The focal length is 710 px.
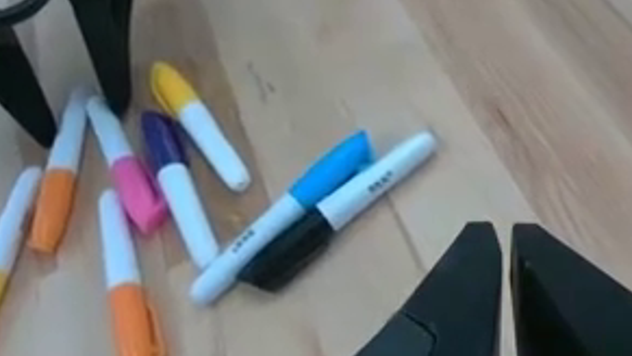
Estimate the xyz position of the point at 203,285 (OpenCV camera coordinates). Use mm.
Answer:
(-39, 38, 268)

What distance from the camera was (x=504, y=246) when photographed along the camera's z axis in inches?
8.87

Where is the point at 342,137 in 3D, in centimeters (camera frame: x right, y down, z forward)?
(1.2, -1.7, 29.3)

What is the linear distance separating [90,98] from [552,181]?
220 millimetres

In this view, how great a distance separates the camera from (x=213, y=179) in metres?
0.306

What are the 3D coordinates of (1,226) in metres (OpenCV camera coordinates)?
(-0.128, 0.019, 0.319)

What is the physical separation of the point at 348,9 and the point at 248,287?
0.141m

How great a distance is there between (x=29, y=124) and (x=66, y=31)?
80mm

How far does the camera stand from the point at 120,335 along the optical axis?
268 mm

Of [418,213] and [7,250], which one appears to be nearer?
[418,213]

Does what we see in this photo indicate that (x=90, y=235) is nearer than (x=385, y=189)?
No

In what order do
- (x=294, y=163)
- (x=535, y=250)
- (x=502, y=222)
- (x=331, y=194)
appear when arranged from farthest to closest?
(x=294, y=163) → (x=331, y=194) → (x=502, y=222) → (x=535, y=250)

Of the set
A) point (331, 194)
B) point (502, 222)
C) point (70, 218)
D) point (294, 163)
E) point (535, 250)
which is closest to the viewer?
point (535, 250)

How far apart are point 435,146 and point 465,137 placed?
1.2cm

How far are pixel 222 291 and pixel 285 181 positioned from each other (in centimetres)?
5.1

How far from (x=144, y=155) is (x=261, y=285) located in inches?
3.82

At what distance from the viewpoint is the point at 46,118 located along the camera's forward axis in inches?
13.55

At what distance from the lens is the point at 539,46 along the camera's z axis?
0.283 m

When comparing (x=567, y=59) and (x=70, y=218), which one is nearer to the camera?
(x=567, y=59)

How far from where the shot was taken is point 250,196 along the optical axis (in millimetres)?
294

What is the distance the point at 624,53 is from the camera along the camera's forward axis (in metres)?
0.266

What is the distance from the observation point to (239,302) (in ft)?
0.881

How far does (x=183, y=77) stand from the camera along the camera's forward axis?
347 millimetres
